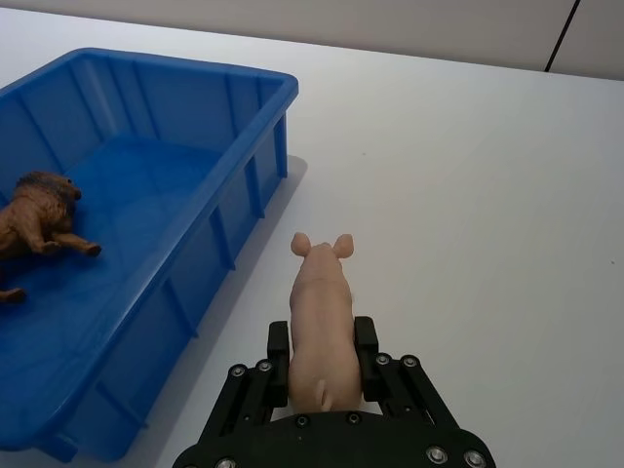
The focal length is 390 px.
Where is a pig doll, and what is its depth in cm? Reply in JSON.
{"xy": [324, 374], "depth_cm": 14.6}
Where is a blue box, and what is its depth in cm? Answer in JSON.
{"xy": [170, 143], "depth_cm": 32.2}
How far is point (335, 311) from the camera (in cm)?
16.2
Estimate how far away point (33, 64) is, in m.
0.436
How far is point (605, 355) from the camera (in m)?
0.200
